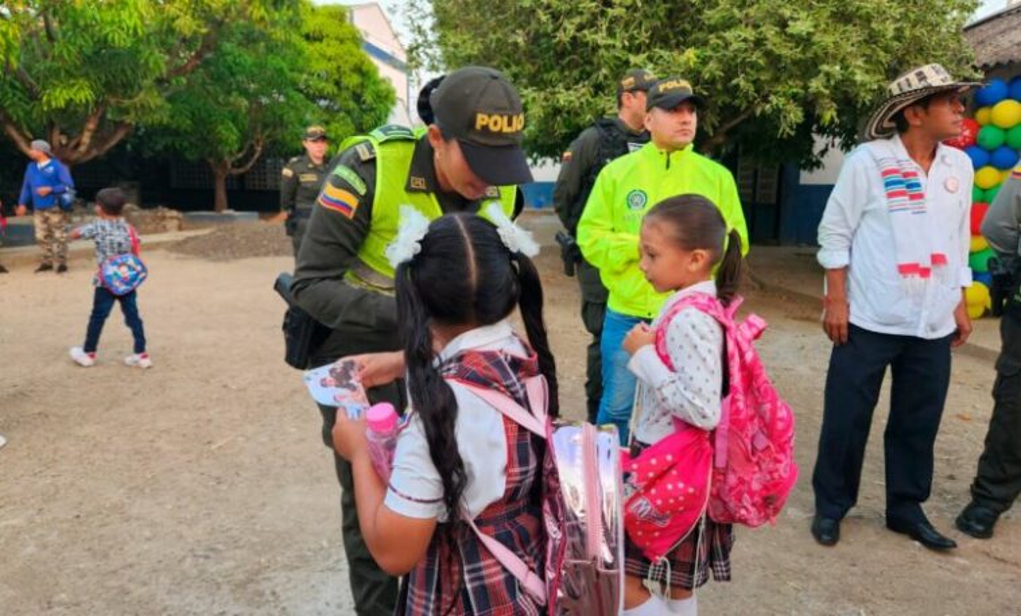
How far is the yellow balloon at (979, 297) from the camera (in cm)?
777.3
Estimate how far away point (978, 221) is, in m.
7.898
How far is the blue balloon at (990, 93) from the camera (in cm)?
793.8
